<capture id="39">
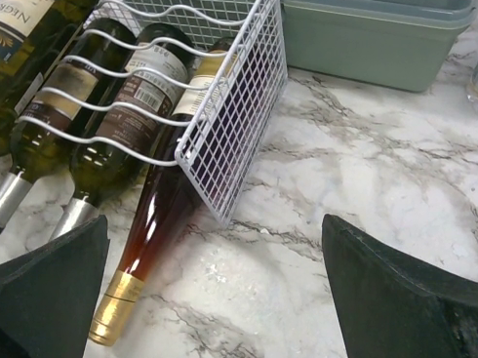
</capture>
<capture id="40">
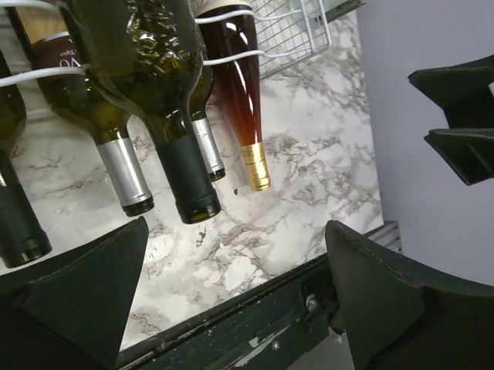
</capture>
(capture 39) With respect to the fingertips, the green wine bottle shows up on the left side of the frame.
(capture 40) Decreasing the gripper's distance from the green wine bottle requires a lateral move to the left.
